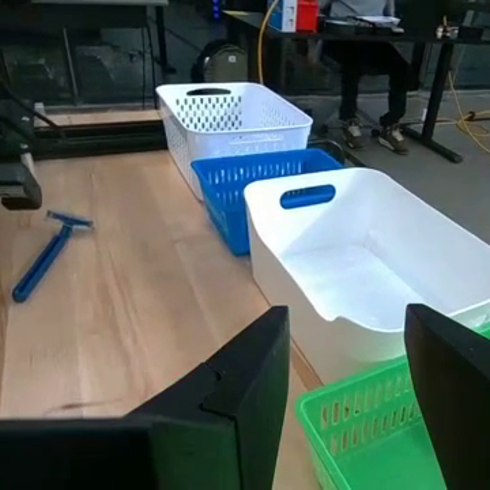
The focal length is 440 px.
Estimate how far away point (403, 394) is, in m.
0.260
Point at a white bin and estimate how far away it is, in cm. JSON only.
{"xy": [362, 253], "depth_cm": 43.6}
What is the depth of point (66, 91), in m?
3.351
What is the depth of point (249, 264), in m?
0.415
